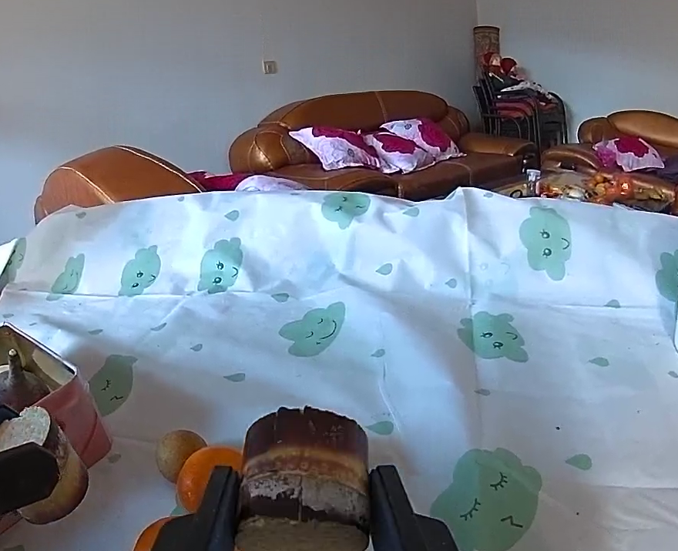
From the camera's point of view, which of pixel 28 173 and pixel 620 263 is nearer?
pixel 620 263

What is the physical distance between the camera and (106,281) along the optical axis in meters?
0.444

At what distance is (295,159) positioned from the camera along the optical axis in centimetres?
259.8

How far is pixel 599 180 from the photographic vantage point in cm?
196.0

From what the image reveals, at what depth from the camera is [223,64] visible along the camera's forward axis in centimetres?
266.2

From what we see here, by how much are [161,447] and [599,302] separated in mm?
324

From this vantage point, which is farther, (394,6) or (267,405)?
(394,6)

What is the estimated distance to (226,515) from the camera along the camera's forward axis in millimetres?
91

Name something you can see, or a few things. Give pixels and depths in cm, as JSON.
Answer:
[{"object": "tan fruit", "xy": [178, 451], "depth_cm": 19.4}]

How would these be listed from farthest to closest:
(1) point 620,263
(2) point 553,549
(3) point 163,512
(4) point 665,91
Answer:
(4) point 665,91
(1) point 620,263
(3) point 163,512
(2) point 553,549

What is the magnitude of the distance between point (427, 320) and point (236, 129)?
2766 mm

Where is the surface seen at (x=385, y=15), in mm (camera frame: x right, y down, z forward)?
(408, -2125, 3421)

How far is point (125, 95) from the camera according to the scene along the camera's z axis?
2.311 m

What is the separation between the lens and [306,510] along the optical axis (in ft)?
0.300

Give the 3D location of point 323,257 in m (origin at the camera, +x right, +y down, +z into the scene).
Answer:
(-0.013, -0.015, 0.408)

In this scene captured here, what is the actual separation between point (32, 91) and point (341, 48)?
2.122 metres

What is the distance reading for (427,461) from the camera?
202mm

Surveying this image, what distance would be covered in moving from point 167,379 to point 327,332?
113 millimetres
